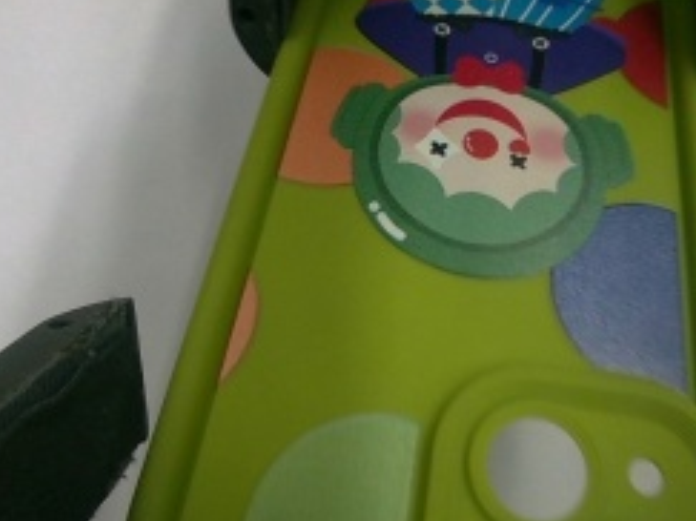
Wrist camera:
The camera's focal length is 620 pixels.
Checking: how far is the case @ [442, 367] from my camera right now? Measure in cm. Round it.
Around 7 cm
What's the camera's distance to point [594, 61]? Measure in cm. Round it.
Around 10 cm
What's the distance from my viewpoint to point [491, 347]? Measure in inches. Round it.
Around 3 in
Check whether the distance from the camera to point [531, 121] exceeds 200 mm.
Nope
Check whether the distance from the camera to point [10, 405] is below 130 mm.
Yep
